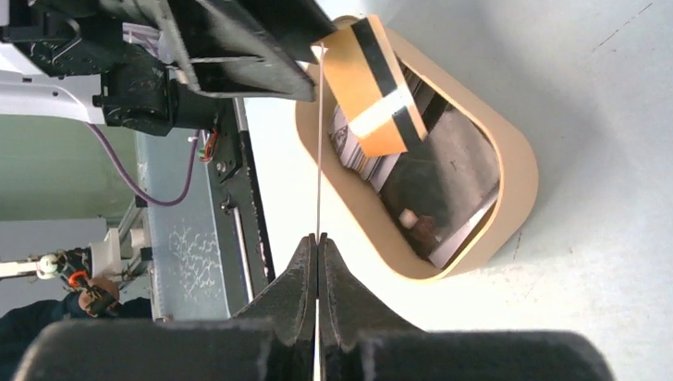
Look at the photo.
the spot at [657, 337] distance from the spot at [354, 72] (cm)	20
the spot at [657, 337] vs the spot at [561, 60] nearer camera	spot at [657, 337]
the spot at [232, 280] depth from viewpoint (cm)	51
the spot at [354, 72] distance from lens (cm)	24
